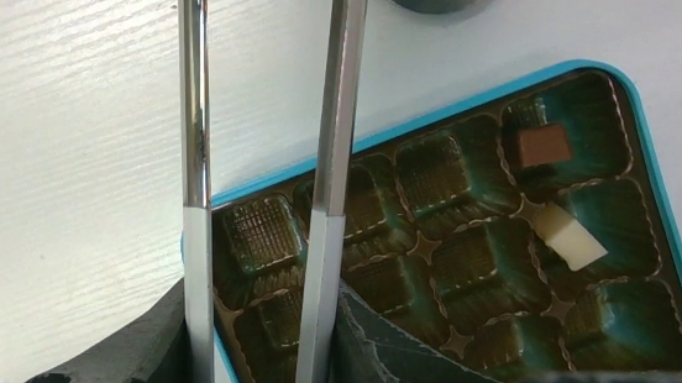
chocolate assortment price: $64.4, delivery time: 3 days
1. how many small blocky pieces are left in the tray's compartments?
there are two pieces visible in the tray.
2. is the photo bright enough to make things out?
yes, it's bright enough to see things clearly, though the inside of the tray is fairly dark.
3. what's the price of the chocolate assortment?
$64.4
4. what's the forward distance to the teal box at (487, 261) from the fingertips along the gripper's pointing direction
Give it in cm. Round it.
5
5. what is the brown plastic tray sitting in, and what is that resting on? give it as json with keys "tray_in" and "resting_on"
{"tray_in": "blue box", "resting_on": "white wood-grain surface"}
